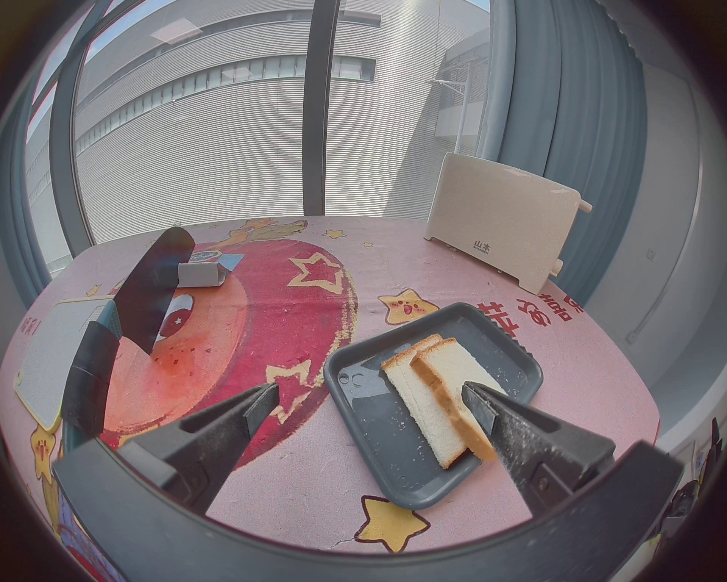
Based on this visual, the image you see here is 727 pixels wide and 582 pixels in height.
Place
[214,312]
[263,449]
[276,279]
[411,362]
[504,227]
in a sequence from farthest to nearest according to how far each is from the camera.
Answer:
1. [504,227]
2. [276,279]
3. [214,312]
4. [411,362]
5. [263,449]

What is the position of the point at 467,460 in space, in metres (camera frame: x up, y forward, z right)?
(-0.094, 0.080, 0.058)

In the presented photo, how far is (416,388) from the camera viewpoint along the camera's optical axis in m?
0.12

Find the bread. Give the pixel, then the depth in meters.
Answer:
(435, 390), 0.111 meters

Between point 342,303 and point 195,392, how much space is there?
0.15 meters

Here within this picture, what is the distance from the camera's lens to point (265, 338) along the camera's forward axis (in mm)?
150

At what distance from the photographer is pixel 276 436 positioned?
9.4 centimetres

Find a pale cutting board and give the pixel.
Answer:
(49, 357)

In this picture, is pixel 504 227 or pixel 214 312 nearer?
pixel 214 312

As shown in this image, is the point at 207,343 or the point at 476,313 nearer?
the point at 207,343

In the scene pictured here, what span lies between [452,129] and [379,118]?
28.3cm

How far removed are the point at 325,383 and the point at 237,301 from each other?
13.1cm

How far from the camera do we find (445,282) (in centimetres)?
24.4

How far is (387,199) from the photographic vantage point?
2.396 feet

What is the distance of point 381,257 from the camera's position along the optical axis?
281 mm

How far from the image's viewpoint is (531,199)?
203 millimetres

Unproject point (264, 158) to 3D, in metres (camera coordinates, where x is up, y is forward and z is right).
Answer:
(0.481, 0.586, -0.358)

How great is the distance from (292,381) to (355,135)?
2.446ft

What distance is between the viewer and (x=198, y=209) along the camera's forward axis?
25.14 inches
